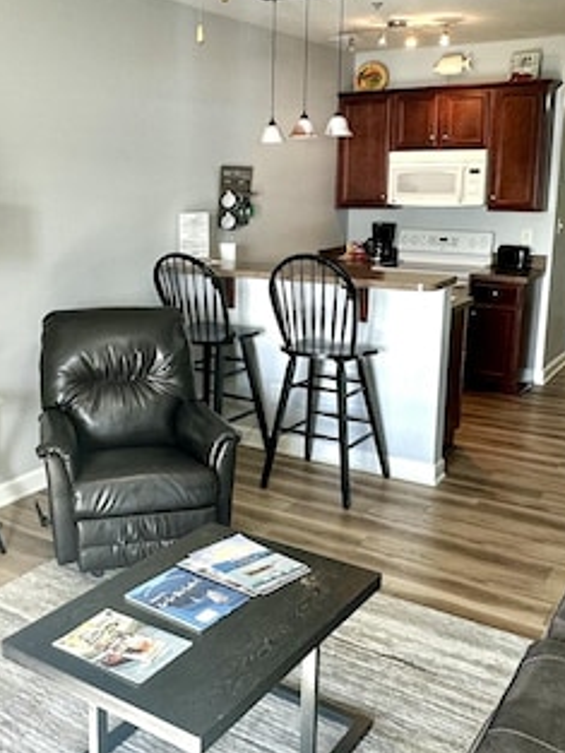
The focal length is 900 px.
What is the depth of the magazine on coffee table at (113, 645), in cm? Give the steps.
Endpoints: (53, 645), (191, 642)
Real span ≈ 31.1 cm
Apparent span = √((191 - 53)² + (645 - 642)²) = 138 px
Distance from the camera = focal length × real span / apparent span = 900 × 31.1 / 138 = 202.8 cm
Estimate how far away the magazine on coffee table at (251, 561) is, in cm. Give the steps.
Endpoints: (176, 565), (309, 571)
Real span ≈ 36.1 cm
Apparent span = √((309 - 176)² + (571 - 565)²) = 133 px
Distance from the camera = focal length × real span / apparent span = 900 × 36.1 / 133 = 244.3 cm
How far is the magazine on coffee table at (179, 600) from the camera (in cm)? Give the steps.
Endpoints: (125, 594), (248, 600)
Real span ≈ 30.9 cm
Apparent span = √((248 - 125)² + (600 - 594)²) = 123 px
Distance from the camera = focal length × real span / apparent span = 900 × 30.9 / 123 = 226.1 cm
